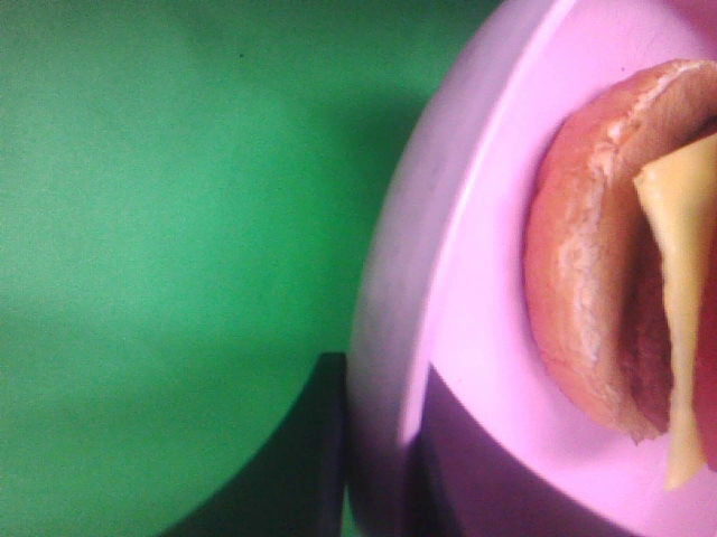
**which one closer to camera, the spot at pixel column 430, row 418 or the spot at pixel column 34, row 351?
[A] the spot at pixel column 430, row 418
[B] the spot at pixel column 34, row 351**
[A] the spot at pixel column 430, row 418

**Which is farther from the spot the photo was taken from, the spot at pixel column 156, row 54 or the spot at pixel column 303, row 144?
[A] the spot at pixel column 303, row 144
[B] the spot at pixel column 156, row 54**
[A] the spot at pixel column 303, row 144

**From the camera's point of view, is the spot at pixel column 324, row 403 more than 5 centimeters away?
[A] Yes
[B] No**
[A] Yes

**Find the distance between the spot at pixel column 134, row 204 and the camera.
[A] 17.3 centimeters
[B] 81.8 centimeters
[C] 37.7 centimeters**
[A] 17.3 centimeters

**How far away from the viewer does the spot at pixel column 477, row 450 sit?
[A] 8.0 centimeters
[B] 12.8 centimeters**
[A] 8.0 centimeters

